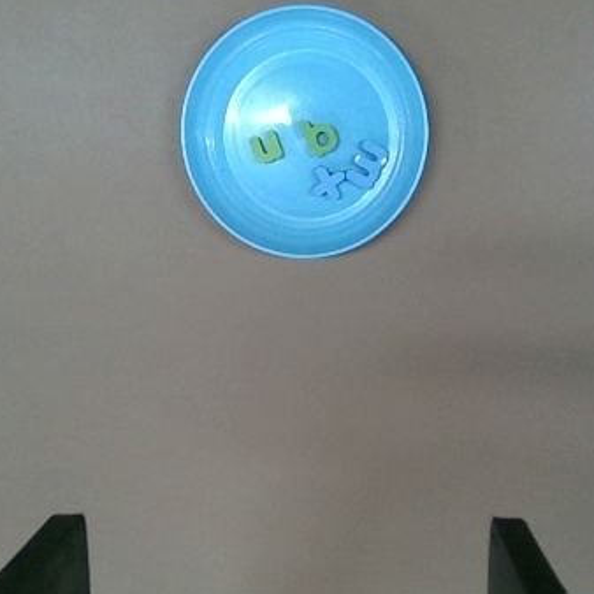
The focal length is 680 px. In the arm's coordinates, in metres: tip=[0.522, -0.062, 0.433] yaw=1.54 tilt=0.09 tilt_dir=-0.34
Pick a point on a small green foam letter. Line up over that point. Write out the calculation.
Small green foam letter: pixel (322, 137)
Spot straight below the gripper: (332, 284)
Gap right in the picture: about -0.005 m
Gap up in the picture: about 0.124 m
Picture right, in the arm's axes = (cos(yaw), sin(yaw)) = (cos(1.54), sin(1.54)) = (0.031, 1.000)
Picture up, in the arm's axes = (-sin(yaw), cos(yaw)) = (-1.000, 0.031)
Move = gap right * picture right + gap up * picture up = -0.005 * (0.031, 1.000) + 0.124 * (-1.000, 0.031) = (-0.124, -0.001) m
New position = tip + move = (0.522, -0.062) + (-0.124, -0.001) = (0.398, -0.063) m
Distance to move = sqrt((-0.124)^2 + (-0.001)^2) = 0.124 m
Already lined up (within 0.02 m)? 0.124 >= 0.02, so no
